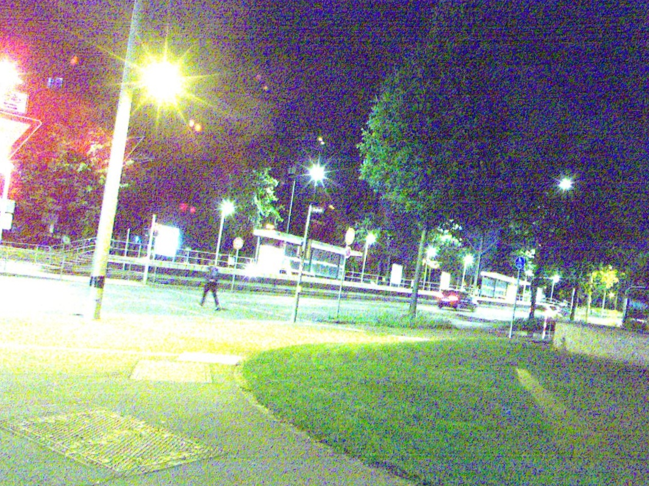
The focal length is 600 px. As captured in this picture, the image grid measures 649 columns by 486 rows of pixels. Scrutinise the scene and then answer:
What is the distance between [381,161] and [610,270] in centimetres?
2652

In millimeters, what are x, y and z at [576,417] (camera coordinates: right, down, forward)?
(2398, 1598, 5398)

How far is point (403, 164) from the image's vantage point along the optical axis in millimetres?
23557

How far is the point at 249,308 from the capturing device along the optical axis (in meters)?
24.6

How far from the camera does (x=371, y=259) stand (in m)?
74.2

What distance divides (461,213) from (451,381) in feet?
59.3

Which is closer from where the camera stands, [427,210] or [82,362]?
[82,362]

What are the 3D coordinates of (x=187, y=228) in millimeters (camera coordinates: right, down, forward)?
(-14598, -1395, 68051)

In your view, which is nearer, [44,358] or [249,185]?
[44,358]

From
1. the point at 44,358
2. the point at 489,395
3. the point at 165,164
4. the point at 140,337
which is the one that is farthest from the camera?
the point at 165,164

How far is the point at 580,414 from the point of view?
5452 mm

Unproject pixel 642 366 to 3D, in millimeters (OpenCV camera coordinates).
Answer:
(3751, 1395, 6632)

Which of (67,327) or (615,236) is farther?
(615,236)

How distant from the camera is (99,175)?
49703 mm

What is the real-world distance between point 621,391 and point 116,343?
7907 mm

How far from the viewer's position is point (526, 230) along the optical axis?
35419mm

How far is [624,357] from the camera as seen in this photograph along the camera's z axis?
7.37 m

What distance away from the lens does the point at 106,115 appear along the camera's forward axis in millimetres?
50763

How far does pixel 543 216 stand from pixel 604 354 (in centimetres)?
2735

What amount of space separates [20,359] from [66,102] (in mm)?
78776

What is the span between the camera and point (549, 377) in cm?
645

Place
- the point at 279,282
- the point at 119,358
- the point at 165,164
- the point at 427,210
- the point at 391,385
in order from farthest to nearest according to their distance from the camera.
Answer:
the point at 165,164, the point at 279,282, the point at 427,210, the point at 119,358, the point at 391,385

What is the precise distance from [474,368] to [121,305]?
14902mm
